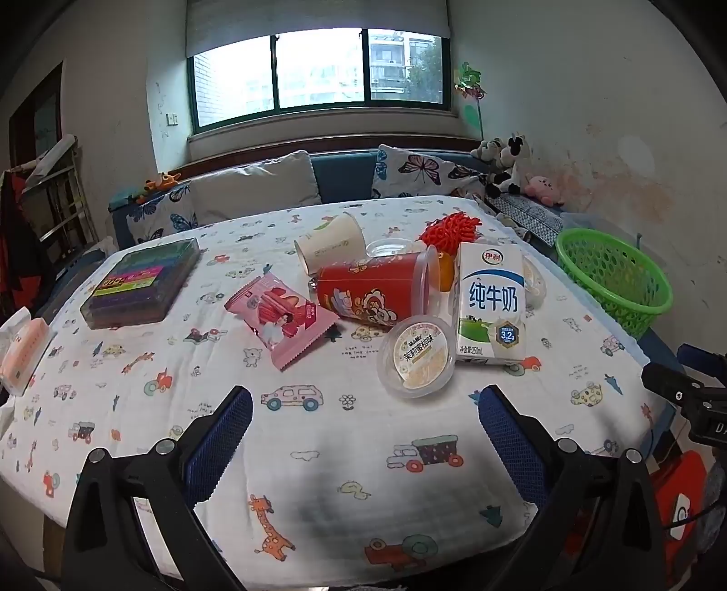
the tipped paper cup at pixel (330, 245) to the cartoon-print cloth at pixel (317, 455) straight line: 0.258 m
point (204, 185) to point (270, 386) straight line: 1.221 m
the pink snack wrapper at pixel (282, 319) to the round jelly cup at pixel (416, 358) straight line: 0.135 m
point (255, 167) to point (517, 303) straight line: 1.270 m
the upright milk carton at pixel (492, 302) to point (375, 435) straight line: 0.147 m
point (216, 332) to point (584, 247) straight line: 0.683 m
